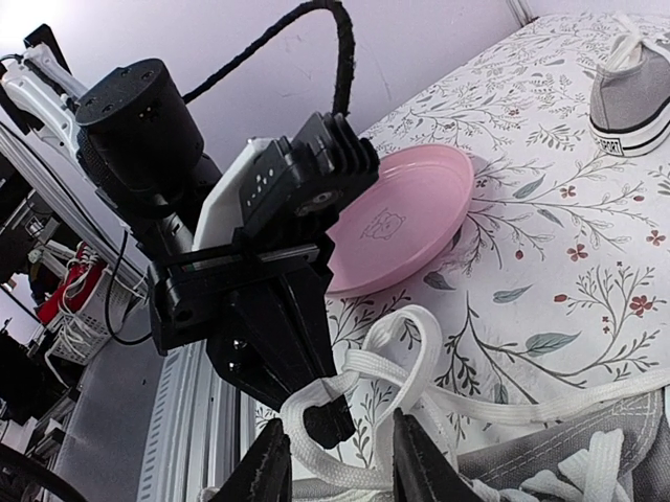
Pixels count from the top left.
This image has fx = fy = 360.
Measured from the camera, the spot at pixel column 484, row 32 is 605 mm away.
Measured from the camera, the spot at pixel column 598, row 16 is 392 mm away.
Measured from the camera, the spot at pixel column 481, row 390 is 175 mm away.
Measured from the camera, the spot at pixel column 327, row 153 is 105 mm away.
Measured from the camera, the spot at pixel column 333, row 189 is 121 mm away.
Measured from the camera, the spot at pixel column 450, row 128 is 414 mm away.
